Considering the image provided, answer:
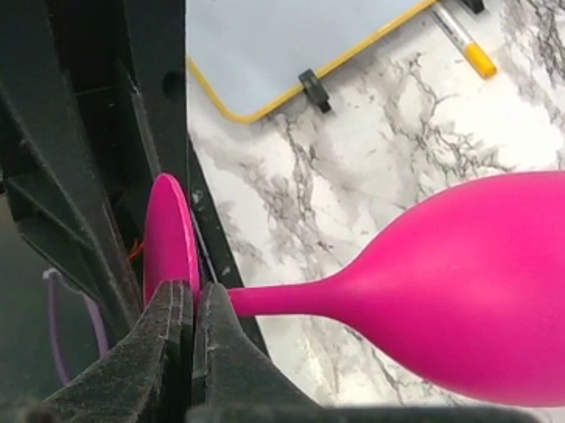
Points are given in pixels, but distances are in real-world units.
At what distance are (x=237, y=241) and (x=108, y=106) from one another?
33.9 centimetres

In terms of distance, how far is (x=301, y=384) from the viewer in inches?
18.25

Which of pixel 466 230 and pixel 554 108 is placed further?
pixel 554 108

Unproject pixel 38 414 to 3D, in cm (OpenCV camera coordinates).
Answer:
(-1.4, 1.2, 3.5)

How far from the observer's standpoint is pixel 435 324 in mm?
179

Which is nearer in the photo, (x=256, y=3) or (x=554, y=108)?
(x=554, y=108)

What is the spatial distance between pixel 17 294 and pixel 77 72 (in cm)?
49.0

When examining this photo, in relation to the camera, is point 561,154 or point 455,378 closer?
point 455,378

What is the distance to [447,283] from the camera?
0.176 meters

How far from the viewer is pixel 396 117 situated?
20.61 inches

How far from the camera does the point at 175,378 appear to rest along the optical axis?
85 mm

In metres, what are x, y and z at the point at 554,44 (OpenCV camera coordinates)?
(0.209, -0.129, 0.493)

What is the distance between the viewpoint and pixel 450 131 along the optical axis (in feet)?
1.635

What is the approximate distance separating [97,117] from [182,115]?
0.034 m

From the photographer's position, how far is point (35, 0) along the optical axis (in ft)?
0.530

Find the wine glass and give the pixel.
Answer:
[543, 293]

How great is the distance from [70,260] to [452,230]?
0.410ft

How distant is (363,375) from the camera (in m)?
0.447
